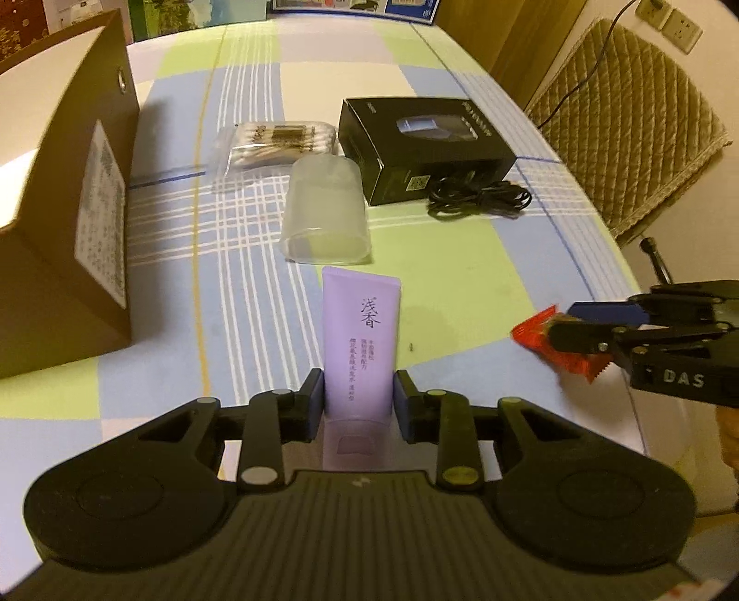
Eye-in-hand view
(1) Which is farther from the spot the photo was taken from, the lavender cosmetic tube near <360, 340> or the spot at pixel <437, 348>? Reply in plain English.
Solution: Between the lavender cosmetic tube near <360, 340> and the spot at pixel <437, 348>, the one lying at greater depth is the spot at pixel <437, 348>.
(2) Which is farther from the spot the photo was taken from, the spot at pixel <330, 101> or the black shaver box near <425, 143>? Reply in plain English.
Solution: Between the spot at pixel <330, 101> and the black shaver box near <425, 143>, the one lying at greater depth is the spot at pixel <330, 101>.
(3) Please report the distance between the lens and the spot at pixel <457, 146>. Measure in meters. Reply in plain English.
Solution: The spot at pixel <457, 146> sits 0.231 m from the camera.
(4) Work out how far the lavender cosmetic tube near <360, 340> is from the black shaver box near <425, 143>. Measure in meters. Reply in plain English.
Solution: The direct distance between the lavender cosmetic tube near <360, 340> and the black shaver box near <425, 143> works out to 0.158 m.
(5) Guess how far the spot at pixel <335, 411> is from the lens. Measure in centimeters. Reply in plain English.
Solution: The z-distance from the camera to the spot at pixel <335, 411> is 13.0 cm.
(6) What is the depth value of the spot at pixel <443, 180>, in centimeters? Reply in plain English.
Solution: The range from the camera to the spot at pixel <443, 180> is 23.7 cm.
